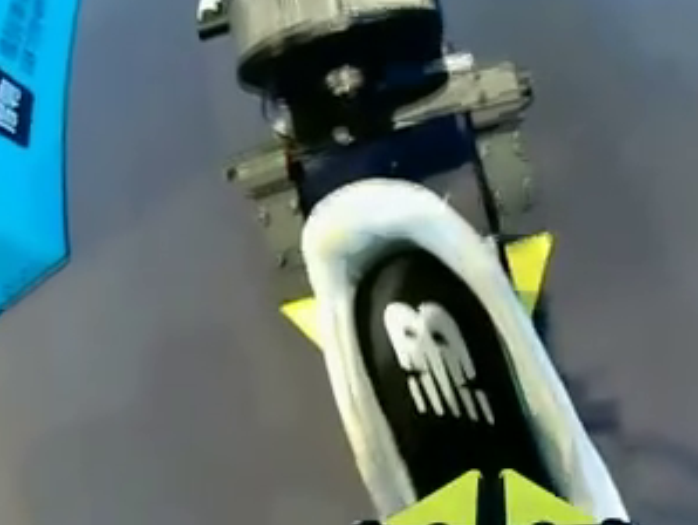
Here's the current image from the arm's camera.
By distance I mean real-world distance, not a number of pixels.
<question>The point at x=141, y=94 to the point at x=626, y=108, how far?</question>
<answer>I get 13.2 inches.</answer>
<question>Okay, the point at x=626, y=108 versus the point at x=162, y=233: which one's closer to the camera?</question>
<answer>Looks like the point at x=626, y=108.</answer>
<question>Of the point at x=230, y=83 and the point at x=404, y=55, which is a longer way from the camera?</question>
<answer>I think the point at x=230, y=83.</answer>
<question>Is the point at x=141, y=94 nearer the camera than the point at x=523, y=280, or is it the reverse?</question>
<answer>The point at x=523, y=280, it seems.</answer>
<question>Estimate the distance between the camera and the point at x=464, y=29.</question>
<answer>Close to 11.0 inches.</answer>
